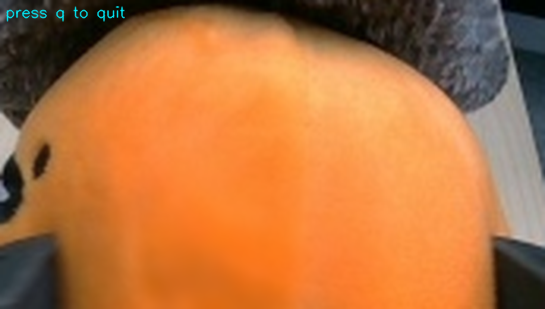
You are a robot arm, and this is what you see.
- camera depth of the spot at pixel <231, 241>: 0.079 m
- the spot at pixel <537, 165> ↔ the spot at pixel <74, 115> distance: 0.239 m
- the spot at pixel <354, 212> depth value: 0.082 m
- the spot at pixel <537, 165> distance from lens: 0.288 m
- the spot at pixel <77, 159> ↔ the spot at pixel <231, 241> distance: 0.023 m
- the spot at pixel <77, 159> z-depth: 0.086 m
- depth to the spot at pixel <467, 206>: 0.092 m
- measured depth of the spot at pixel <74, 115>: 0.089 m
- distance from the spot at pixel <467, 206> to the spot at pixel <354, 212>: 0.019 m
